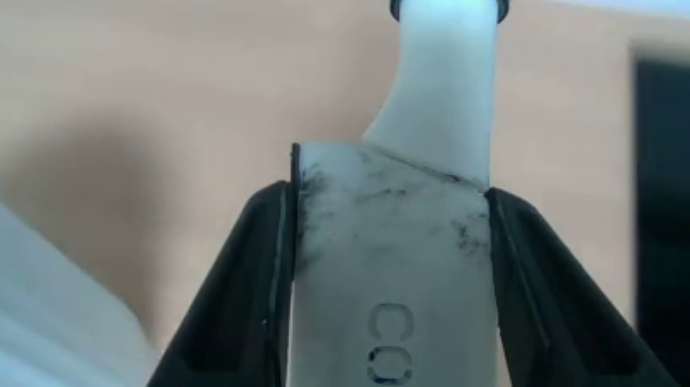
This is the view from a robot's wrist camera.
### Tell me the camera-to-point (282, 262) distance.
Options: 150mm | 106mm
106mm

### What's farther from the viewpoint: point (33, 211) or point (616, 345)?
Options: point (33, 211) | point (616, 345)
point (33, 211)

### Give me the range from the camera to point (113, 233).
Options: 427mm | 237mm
427mm

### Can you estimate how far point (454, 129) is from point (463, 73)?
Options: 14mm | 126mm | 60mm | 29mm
14mm

